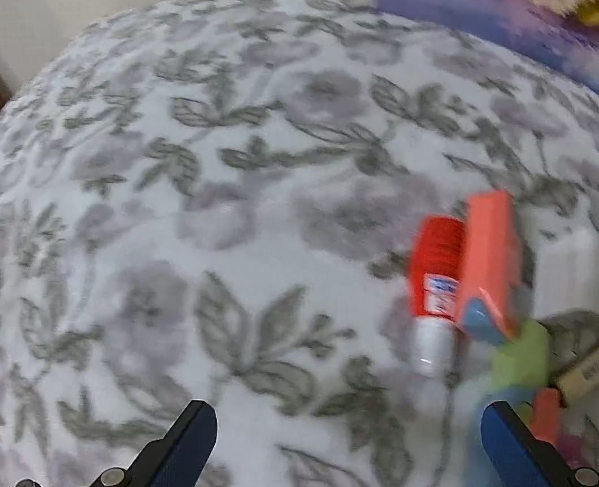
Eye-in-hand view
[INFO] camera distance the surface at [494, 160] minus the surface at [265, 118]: -36 mm
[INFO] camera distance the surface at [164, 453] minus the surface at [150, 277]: -106 mm
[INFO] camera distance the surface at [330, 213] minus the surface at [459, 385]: 45 mm
